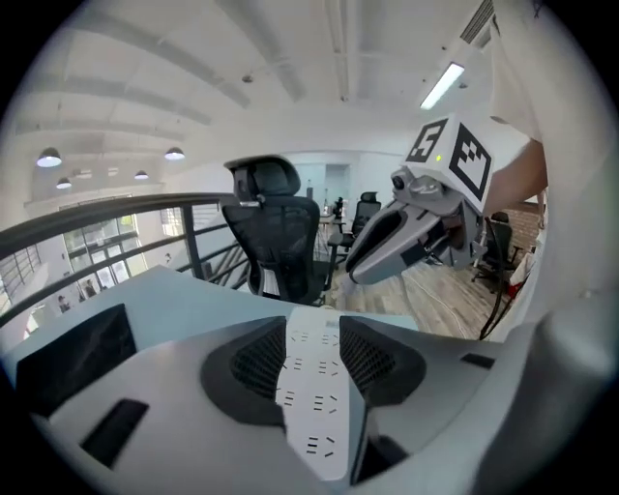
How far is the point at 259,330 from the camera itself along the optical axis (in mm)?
73

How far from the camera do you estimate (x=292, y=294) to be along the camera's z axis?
80.6 centimetres

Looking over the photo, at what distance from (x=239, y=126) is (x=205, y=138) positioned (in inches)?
53.10

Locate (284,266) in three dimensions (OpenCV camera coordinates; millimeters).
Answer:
(-148, 120, 771)

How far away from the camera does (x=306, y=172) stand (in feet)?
16.02

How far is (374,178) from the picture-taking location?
3.12m

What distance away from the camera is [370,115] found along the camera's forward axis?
2.60m

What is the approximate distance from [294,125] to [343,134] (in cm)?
124.5

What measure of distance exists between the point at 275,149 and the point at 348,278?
161.06 inches

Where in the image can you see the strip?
(313,387)

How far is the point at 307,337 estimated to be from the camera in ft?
0.60

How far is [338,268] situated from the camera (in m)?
2.26

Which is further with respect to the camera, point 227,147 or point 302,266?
point 227,147

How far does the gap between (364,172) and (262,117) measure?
3.05 meters

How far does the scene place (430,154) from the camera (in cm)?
9.8

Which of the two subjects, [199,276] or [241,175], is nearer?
[241,175]

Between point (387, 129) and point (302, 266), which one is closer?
point (302, 266)

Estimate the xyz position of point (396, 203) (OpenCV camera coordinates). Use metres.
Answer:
(0.108, -0.052, 0.169)
